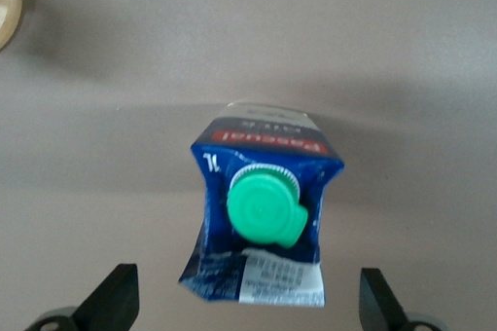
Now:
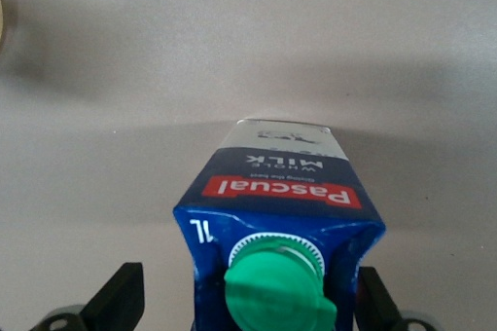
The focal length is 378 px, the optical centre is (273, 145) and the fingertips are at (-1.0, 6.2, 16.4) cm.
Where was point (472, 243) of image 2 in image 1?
[423, 218]
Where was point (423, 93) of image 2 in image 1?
[386, 90]
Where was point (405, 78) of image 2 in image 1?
[371, 75]
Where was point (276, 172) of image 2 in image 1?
[265, 131]
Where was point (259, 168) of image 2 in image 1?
[251, 129]
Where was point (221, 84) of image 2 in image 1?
[214, 71]
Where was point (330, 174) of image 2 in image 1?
[305, 136]
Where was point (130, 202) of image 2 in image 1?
[128, 172]
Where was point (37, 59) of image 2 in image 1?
[51, 41]
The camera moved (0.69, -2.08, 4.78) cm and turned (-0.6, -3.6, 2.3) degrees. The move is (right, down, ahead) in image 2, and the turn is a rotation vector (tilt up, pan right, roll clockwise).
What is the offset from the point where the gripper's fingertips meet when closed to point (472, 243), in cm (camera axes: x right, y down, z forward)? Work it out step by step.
Match in image 1: (423, 218)
Lens distortion: small
Without the rotation = (423, 218) rotated by (0.6, 3.6, -2.3) degrees = (454, 209)
Shift in y = 209 - 243 = -34 px
Pixels from centre = 209 - 145 = 64 px
Depth = (focal length * move down - pixels from centre * move ahead) / shift = (378 * (-2.08) - 64 * 4.78) / (-34) = (-786.24 - 305.92) / (-34) = -1092.16 / (-34) = 32.1 cm
Right of the camera = (x - centre x) * depth / focal length = (472 - 273) * 32.1 / 378 = 16.9 cm
Down from the camera = (y - centre y) * depth / focal length = (243 - 145) * 32.1 / 378 = 8.3 cm
Offset = (right, down, depth) - fingertips = (16.9, 8.3, 32.1) - (-1.0, 6.2, 16.4) = (17.9, 2.1, 15.7) cm
If I closed now, would that point be between the fingertips? no
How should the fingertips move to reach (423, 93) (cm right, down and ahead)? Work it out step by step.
Match in image 1: (386, 90)
Lens distortion: small
Without the rotation = (386, 90) rotated by (0.6, 3.6, -2.3) degrees = (410, 80)
Shift in x = 410 - 423 = -13 px
Pixels from centre = 410 - 273 = 137 px
Depth = (focal length * move right - pixels from centre * move ahead) / shift = (378 * 0.69 - 137 * 4.78) / (-13) = (260.82 - 654.86) / (-13) = -394.04 / (-13) = 30.3 cm
Right of the camera = (x - centre x) * depth / focal length = (423 - 273) * 30.3 / 378 = 12.0 cm
Down from the camera = (y - centre y) * depth / focal length = (93 - 145) * 30.3 / 378 = -4.2 cm
Offset = (right, down, depth) - fingertips = (12.0, -4.2, 30.3) - (-1.0, 6.2, 16.4) = (13.0, -10.4, 13.9) cm
If I closed now, would that point be between the fingertips? no
